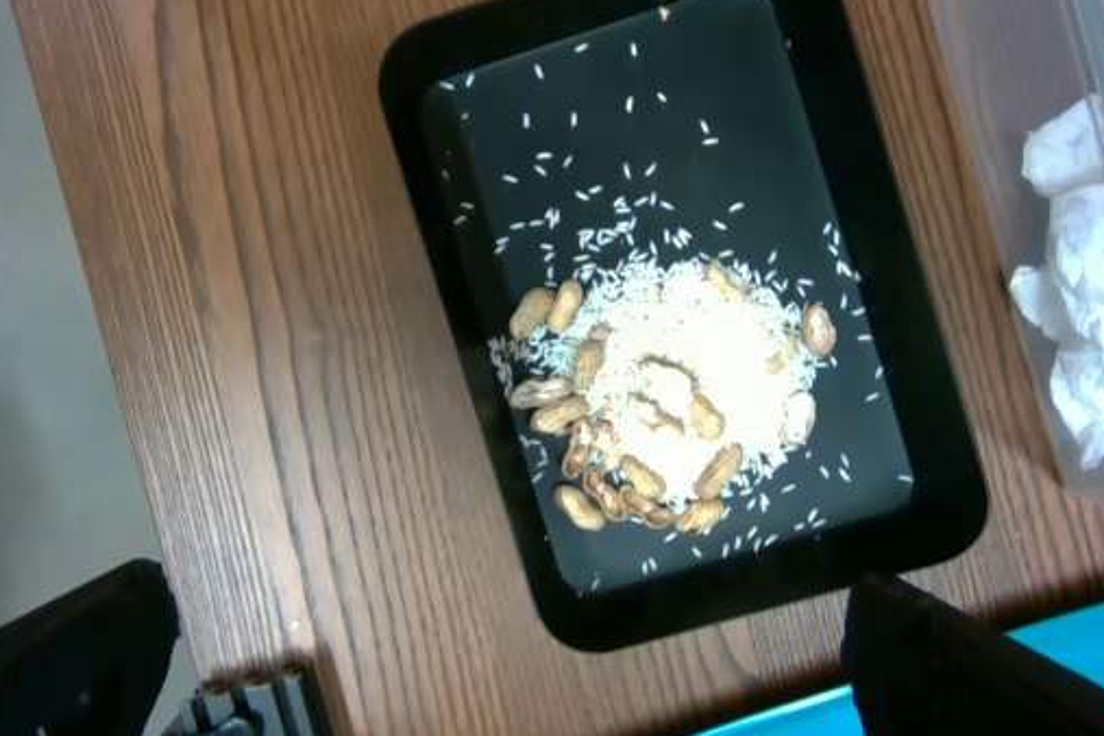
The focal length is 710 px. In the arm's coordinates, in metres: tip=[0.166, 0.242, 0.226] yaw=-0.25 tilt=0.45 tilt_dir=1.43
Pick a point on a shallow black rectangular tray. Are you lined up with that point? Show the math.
Shallow black rectangular tray: pixel (924, 525)
Where the gripper would land: (534, 418)
Gap right in the picture ~ 0.173 m
Gap up in the picture ~ -0.044 m
Picture right, in the arm's axes = (cos(yaw), sin(yaw)) = (cos(-0.25), sin(-0.25)) = (0.969, -0.247)
Picture up, in the arm's axes = (-sin(yaw), cos(yaw)) = (0.247, 0.969)
Move = gap right * picture right + gap up * picture up = 0.173 * (0.969, -0.247) + (-0.044) * (0.247, 0.969) = (0.157, -0.085) m
Target = tip + move = (0.166, 0.242) + (0.157, -0.085) = (0.323, 0.157) m
Distance to move = sqrt(0.157**2 + (-0.085)**2) = 0.179 m
Lined up (within 0.02 m)? 0.179 >= 0.02, so no
